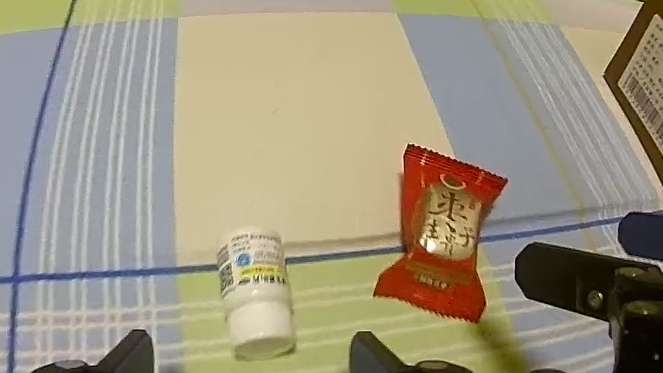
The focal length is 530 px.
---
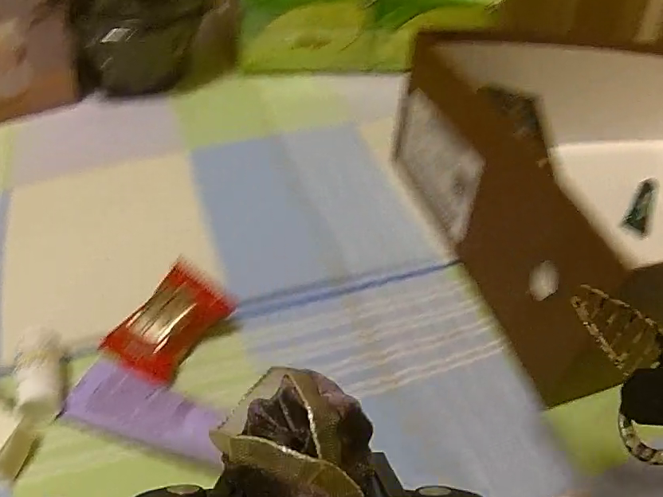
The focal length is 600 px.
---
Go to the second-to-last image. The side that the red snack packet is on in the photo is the right.
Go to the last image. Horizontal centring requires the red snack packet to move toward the right.
